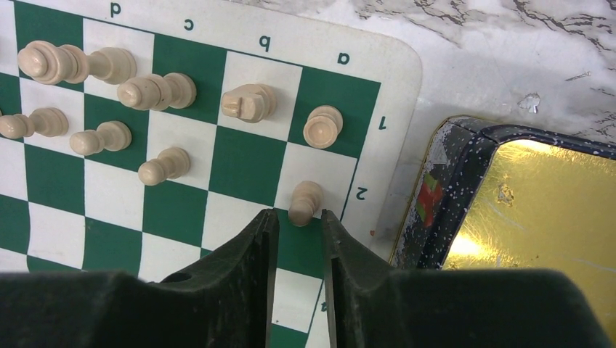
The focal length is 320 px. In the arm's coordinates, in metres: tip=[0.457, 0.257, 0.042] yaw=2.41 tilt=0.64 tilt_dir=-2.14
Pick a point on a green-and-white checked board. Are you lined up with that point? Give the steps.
Green-and-white checked board: at (88, 221)
Where the gripper would land if lowered vertically: (298, 215)
Gap right in the picture ≈ -0.132 m
Gap up in the picture ≈ -0.016 m
Picture right, in the arm's axes = (cos(yaw), sin(yaw)) = (cos(2.41), sin(2.41)) = (-0.744, 0.668)
Picture up, in the arm's axes = (-sin(yaw), cos(yaw)) = (-0.668, -0.744)
Move = gap right × picture right + gap up × picture up = -0.132 × (-0.744, 0.668) + (-0.016) × (-0.668, -0.744) = (0.109, -0.076) m
New position = tip + move = (0.457, 0.257) + (0.109, -0.076) = (0.566, 0.181) m
Distance to move = √(0.109² + (-0.076)²) = 0.133 m
Lined up (within 0.02 m)? 0.133 ≥ 0.02, so no
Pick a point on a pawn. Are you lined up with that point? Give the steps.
Pawn: at (110, 138)
Where the gripper would land if lowered vertically: (298, 215)
Gap right in the picture ≈ -0.096 m
Gap up in the picture ≈ 0.036 m
Picture right, in the arm's axes = (cos(yaw), sin(yaw)) = (cos(2.41), sin(2.41)) = (-0.744, 0.668)
Picture up, in the arm's axes = (-sin(yaw), cos(yaw)) = (-0.668, -0.744)
Move = gap right × picture right + gap up × picture up = -0.096 × (-0.744, 0.668) + 0.036 × (-0.668, -0.744) = (0.047, -0.091) m
New position = tip + move = (0.457, 0.257) + (0.047, -0.091) = (0.504, 0.166) m
Distance to move = √(0.047² + (-0.091)²) = 0.102 m
Lined up (within 0.02 m)? 0.102 ≥ 0.02, so no
